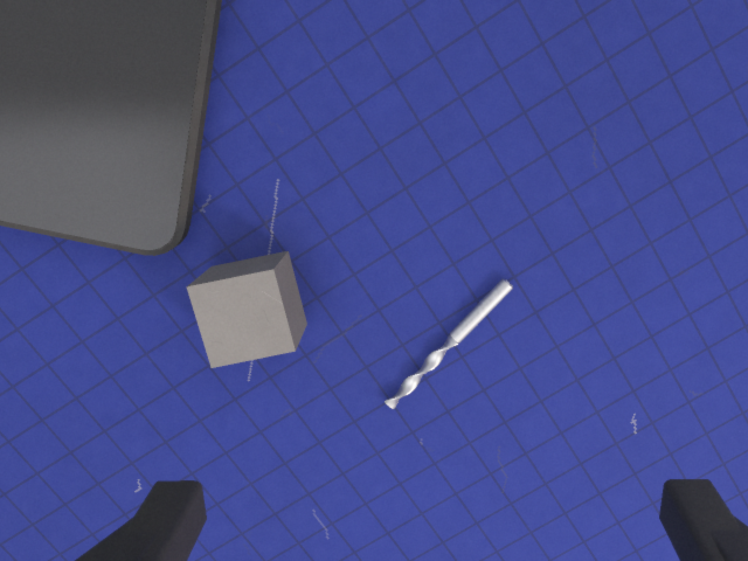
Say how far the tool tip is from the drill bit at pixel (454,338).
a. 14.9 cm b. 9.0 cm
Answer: b
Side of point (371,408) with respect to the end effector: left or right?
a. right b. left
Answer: b
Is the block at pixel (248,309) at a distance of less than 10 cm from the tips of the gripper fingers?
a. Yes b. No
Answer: a
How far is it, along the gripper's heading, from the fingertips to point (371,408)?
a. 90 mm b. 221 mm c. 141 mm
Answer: a
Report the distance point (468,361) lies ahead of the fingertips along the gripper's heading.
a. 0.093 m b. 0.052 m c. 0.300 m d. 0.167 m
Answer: a
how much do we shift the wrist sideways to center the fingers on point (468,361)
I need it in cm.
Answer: 1.2 cm to the right
